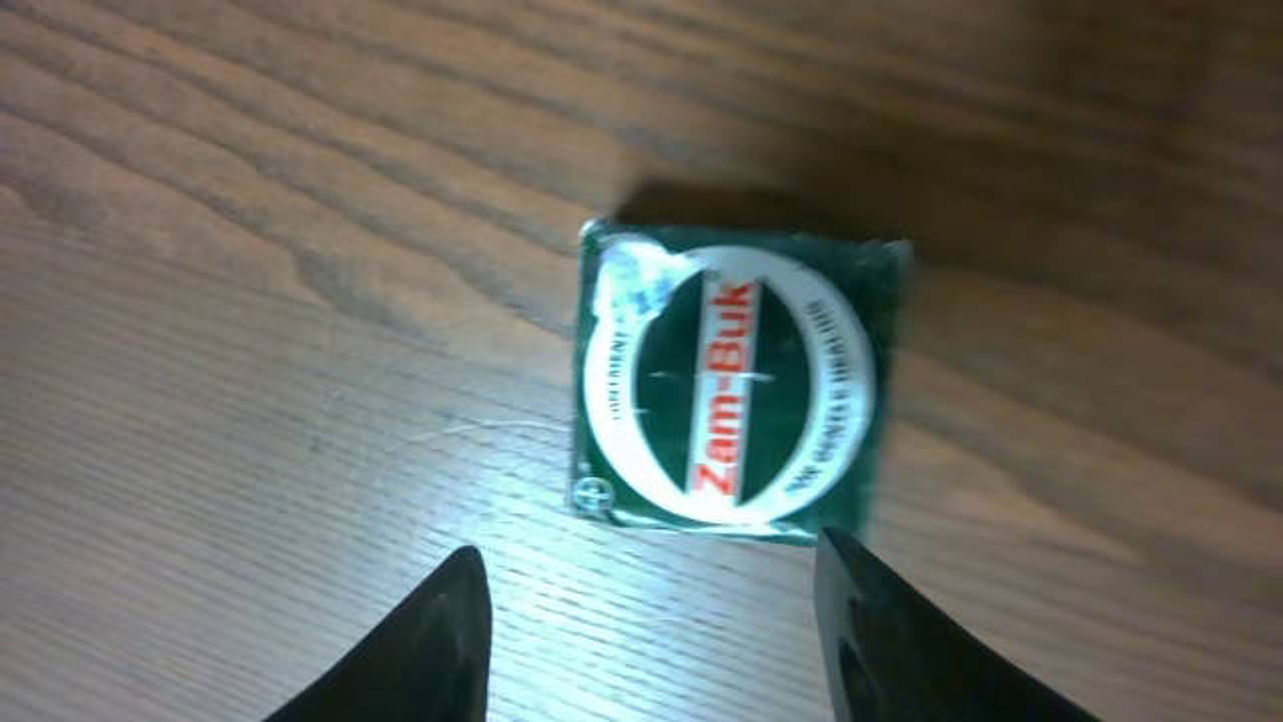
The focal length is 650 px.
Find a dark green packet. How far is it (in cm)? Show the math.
Location: (736, 319)
Endpoints: (576, 373), (884, 395)
Size in the image = √((884 − 576)² + (395 − 373)²) = 309 px
Actual size ≈ 5.9 cm
Distance = focal length × actual size / size in the image = 650 × 5.9 / 309 = 12.4 cm
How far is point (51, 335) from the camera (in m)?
0.18
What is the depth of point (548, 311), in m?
0.16
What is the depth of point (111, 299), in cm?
17.5
